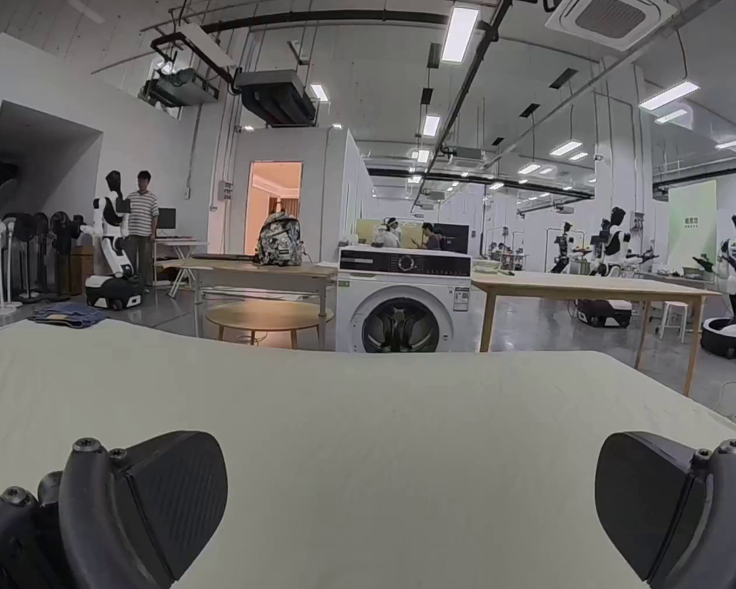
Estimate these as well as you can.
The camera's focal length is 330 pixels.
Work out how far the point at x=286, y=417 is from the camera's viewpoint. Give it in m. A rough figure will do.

0.57 m from the camera.

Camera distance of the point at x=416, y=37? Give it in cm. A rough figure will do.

It's about 522 cm away.

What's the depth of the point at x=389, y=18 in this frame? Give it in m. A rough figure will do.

The camera is 3.02 m from the point at x=389, y=18.

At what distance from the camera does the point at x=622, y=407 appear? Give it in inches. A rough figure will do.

It's about 21 in away.

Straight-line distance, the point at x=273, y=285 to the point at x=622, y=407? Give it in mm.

1462 mm

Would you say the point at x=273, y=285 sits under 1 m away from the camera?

no

